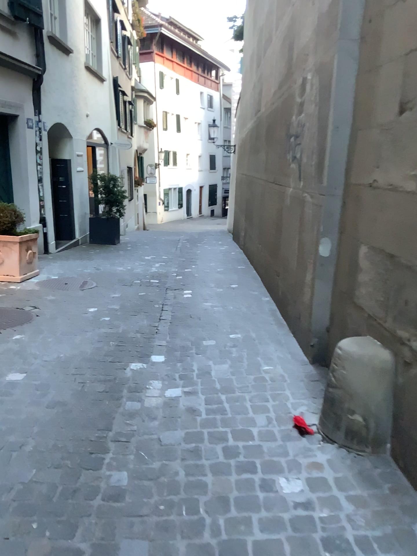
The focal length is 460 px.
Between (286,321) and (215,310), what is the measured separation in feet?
2.69

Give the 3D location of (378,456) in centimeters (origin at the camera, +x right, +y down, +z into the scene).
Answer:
(77, 83, 209)

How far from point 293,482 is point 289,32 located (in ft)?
13.1

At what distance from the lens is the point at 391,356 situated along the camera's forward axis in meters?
2.16

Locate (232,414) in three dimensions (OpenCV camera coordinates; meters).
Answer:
(0.13, 0.77, 2.48)

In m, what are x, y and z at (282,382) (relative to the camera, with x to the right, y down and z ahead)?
(0.46, 0.68, 2.86)

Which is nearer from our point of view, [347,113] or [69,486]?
[69,486]

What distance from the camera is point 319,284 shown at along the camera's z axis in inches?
119

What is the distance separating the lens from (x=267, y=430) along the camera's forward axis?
2324 mm

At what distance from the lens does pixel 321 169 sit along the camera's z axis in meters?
2.98

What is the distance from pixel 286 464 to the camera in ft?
6.68

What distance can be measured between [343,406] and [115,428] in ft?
3.71

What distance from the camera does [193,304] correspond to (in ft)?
15.9

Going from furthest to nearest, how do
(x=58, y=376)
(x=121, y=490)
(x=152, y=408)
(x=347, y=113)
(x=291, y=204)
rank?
(x=291, y=204), (x=58, y=376), (x=347, y=113), (x=152, y=408), (x=121, y=490)

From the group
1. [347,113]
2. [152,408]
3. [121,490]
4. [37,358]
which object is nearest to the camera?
[121,490]

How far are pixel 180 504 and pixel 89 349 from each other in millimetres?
1821

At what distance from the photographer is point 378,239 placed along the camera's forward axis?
231 centimetres

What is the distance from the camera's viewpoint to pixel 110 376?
2.97 metres

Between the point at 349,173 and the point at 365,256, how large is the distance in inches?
23.7

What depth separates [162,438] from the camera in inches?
89.1

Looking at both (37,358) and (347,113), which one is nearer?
(347,113)

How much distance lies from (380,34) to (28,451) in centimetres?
263

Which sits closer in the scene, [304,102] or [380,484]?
[380,484]
